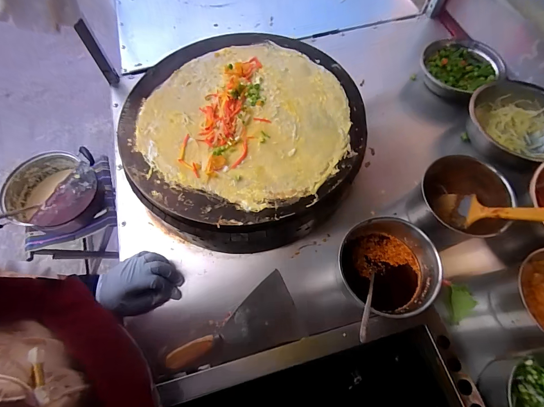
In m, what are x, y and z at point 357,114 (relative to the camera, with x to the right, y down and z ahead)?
(0.152, -0.160, 0.533)

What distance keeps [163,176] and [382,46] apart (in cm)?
76.9

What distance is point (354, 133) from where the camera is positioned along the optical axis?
51.5 cm

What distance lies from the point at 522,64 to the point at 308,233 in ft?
2.116

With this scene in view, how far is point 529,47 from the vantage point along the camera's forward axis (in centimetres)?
66.4

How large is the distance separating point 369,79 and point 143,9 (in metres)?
0.791

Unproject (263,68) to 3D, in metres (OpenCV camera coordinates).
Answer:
(-0.018, -0.273, 0.597)

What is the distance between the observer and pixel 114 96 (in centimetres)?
75.7

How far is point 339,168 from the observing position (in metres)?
0.486

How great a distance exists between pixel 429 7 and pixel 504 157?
1.526ft

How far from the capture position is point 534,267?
18.92 inches

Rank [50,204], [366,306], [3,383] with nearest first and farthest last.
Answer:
[3,383], [366,306], [50,204]

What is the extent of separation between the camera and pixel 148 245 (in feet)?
1.821

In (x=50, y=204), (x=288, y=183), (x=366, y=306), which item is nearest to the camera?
(x=366, y=306)

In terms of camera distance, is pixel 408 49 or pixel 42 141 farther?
pixel 42 141

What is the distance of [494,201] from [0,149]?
2493 mm

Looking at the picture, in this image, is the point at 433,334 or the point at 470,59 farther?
the point at 470,59

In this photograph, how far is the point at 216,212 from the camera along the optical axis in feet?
1.515

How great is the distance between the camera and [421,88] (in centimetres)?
73.3

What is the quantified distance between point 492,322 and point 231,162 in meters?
0.543

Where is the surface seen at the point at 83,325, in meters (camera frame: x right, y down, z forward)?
(-0.168, 0.108, 0.263)

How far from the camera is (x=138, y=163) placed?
1.668 feet

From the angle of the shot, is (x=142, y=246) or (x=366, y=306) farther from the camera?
(x=142, y=246)
